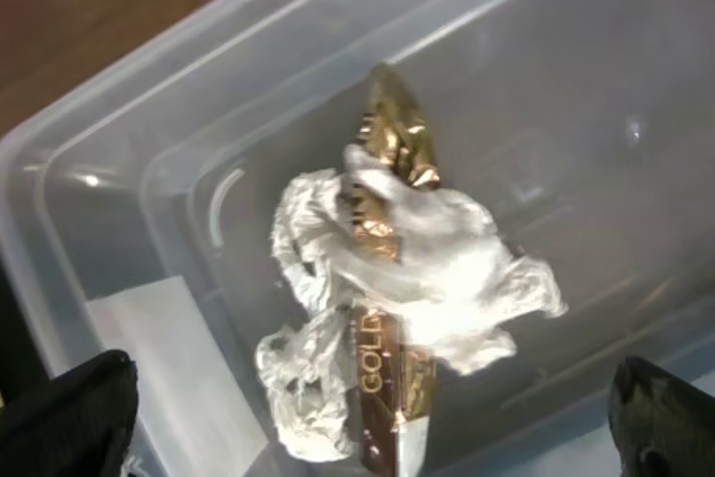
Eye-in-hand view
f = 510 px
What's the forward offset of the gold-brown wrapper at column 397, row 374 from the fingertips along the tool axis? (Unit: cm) I'd say 8.7 cm.
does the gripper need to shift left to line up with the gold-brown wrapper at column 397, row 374 No
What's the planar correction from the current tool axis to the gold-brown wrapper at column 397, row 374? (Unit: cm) It's 1.1 cm to the right and 8.2 cm down in the gripper's frame.
